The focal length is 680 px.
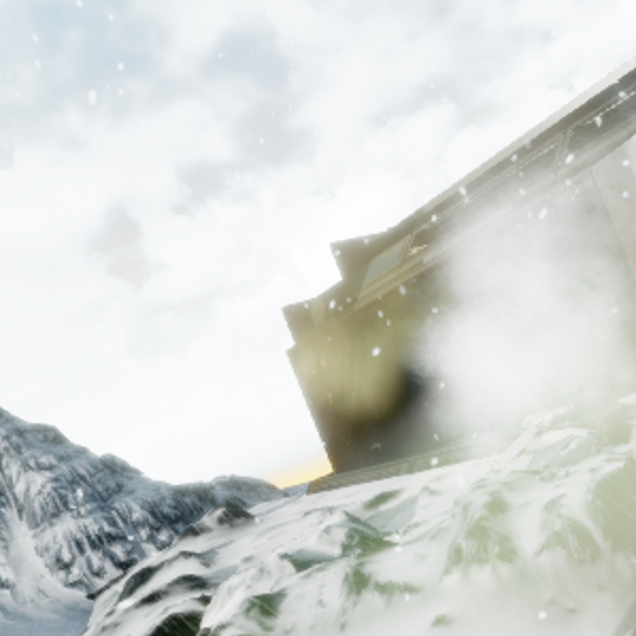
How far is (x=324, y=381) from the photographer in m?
13.5

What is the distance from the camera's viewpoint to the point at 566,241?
854 cm

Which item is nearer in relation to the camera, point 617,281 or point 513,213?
point 617,281

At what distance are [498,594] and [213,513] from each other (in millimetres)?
8922

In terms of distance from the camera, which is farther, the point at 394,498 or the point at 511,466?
the point at 394,498

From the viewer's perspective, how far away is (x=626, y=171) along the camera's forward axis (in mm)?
7092

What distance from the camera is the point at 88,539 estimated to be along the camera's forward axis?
1352 cm

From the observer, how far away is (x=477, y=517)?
16.3 ft

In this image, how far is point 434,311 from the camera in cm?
1048

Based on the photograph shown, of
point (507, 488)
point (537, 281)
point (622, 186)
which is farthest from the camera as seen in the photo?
point (537, 281)

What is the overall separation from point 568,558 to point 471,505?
1060mm

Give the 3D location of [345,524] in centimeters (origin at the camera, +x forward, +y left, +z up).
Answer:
(753, -34, -235)

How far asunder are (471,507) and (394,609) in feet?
3.27

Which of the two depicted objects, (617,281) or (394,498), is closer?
(617,281)

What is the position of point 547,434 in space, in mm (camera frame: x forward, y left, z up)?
(7769, -2779, -1418)

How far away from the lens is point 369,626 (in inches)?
203

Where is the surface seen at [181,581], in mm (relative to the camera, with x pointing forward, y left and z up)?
(8822, 1702, -3436)

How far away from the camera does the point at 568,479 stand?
5.13 metres

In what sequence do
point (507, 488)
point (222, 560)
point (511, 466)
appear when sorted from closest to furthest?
point (507, 488) < point (511, 466) < point (222, 560)

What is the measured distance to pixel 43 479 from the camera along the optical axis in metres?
14.7

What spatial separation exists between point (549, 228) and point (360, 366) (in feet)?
16.2

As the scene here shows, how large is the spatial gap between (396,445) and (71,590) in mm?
6495

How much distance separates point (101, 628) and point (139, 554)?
4950 mm
